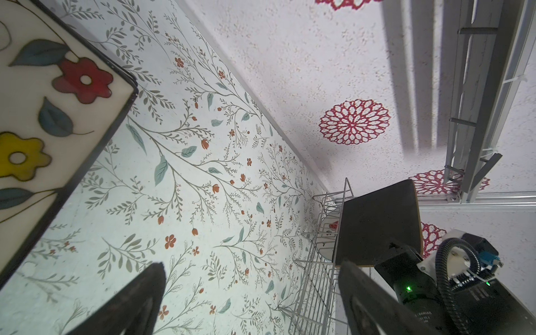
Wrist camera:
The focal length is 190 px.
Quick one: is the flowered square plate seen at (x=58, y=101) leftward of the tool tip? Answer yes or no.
yes
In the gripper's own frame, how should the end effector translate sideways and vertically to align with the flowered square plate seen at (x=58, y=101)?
left: 0.166 meters; up: 0.062 meters
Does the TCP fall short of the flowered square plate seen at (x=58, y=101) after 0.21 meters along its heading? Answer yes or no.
no
